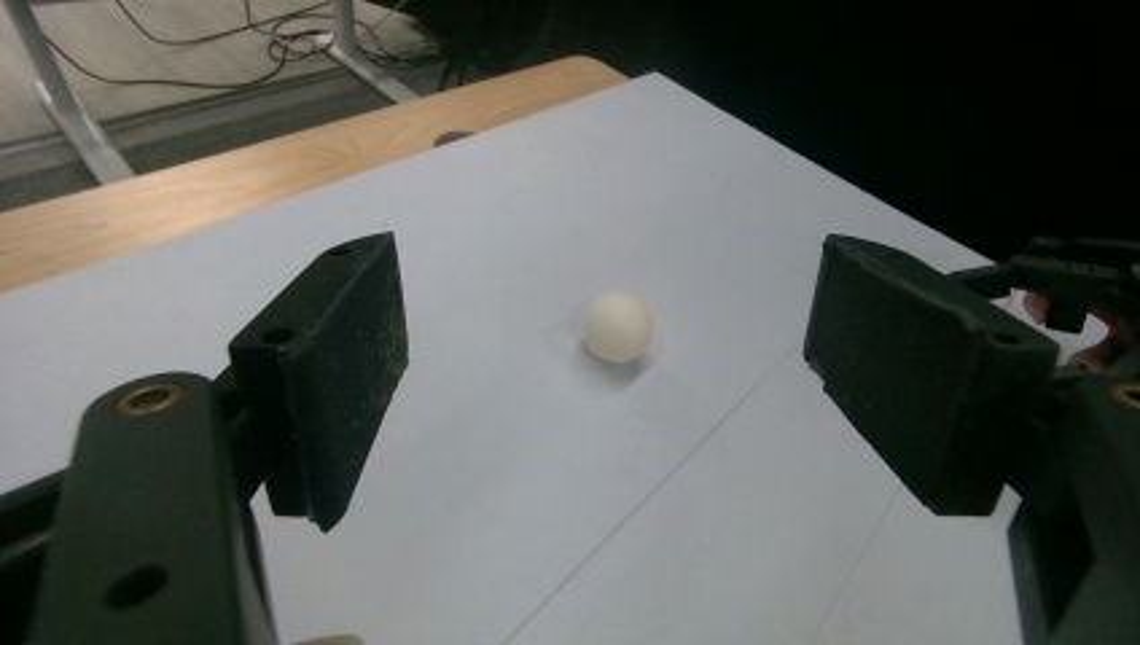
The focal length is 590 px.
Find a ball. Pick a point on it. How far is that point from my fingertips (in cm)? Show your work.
Where the fingertips would meet: pixel (595, 297), depth: about 10.8 cm
Ball: pixel (619, 326), depth: about 31.8 cm
Ahead = object depth - fingertip depth = 31.8 - 10.8 = 21.0 cm
Right of the fingertips: about 2.2 cm
Down from the fingertips: about 0.7 cm
Straight-line distance = sqrt(ahead^2 + right^2 + down^2) = sqrt(21.0^2 + 2.2^2 + 0.7^2) = 21.1 cm
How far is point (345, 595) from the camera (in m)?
0.232
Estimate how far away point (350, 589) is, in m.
0.234
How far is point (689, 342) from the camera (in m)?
0.364
